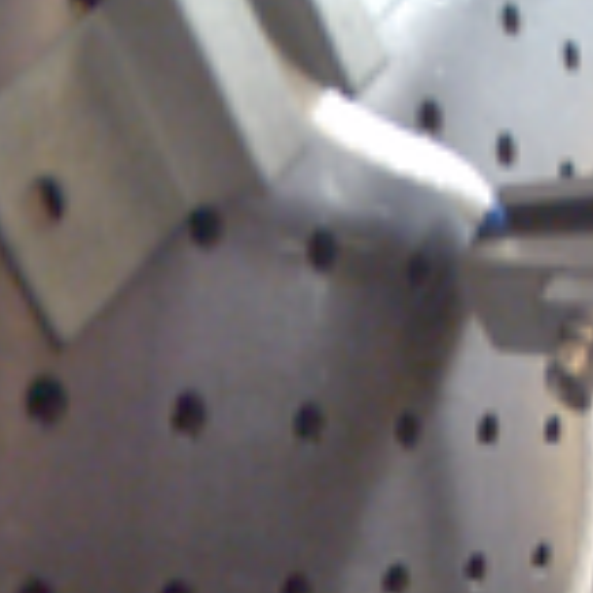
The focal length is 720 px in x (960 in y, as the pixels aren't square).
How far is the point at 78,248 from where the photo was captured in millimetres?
107

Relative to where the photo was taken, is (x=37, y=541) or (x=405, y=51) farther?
(x=405, y=51)

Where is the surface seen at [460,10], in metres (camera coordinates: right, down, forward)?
(0.037, -0.048, 0.153)

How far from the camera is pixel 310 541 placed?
0.442 feet

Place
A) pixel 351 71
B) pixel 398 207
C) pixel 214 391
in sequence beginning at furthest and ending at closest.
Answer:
pixel 398 207, pixel 214 391, pixel 351 71

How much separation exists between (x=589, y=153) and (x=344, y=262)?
0.09 metres

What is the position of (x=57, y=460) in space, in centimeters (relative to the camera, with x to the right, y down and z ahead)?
(-3.8, 2.0, 10.9)

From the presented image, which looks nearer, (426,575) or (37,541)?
(37,541)

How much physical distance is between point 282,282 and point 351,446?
0.03m

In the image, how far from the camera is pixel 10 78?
103 millimetres

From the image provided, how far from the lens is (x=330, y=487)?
0.450 ft

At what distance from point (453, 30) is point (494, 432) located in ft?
0.23

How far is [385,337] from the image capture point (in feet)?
0.47

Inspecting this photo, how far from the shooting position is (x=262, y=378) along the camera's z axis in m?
0.13

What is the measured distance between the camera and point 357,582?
0.464ft

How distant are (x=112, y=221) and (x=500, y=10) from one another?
106mm

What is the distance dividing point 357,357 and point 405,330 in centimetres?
1.3

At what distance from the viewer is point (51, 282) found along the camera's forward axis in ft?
0.34

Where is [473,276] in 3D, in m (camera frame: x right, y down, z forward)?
(0.033, -0.003, 0.132)

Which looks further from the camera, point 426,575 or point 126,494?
point 426,575

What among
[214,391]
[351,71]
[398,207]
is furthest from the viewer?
[398,207]

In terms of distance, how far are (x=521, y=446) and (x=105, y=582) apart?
103 millimetres

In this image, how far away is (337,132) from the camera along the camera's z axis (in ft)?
0.43
